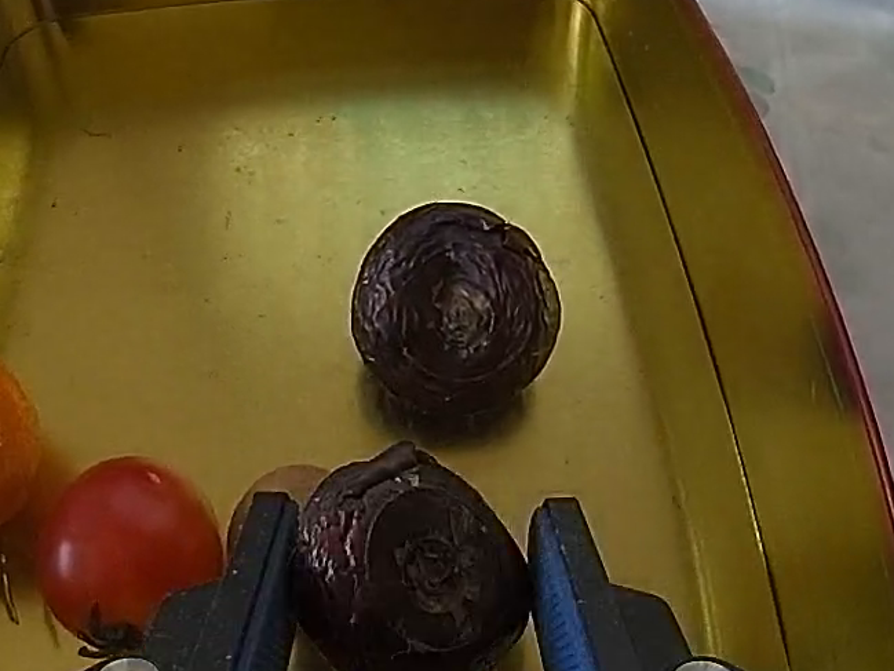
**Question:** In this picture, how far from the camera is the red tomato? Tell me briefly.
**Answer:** Close to 12.2 cm.

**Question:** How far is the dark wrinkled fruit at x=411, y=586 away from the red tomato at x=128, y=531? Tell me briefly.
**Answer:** It's about 4.8 cm.

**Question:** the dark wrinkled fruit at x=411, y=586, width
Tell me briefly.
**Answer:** The dark wrinkled fruit at x=411, y=586: about 3.3 cm.

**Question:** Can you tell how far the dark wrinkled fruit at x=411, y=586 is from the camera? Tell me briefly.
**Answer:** Depth: 10.1 cm.

